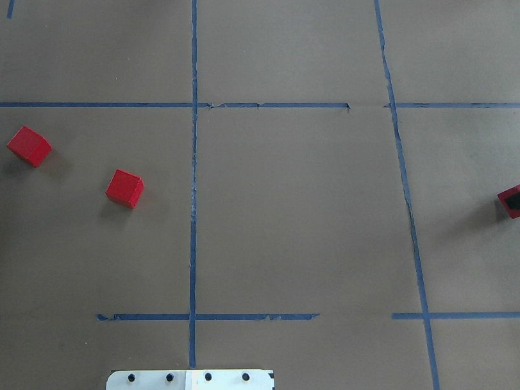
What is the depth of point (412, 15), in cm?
98.0
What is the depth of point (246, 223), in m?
0.815
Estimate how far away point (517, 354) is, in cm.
73.9
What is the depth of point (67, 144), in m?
0.863
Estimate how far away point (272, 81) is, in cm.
92.0
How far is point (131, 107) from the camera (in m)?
0.897
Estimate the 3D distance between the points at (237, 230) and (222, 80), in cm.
31.1
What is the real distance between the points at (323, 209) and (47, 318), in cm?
51.9
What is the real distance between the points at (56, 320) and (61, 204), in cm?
20.1
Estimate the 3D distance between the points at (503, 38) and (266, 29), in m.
0.511
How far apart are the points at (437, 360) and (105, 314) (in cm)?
55.5
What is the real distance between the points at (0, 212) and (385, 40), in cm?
84.7
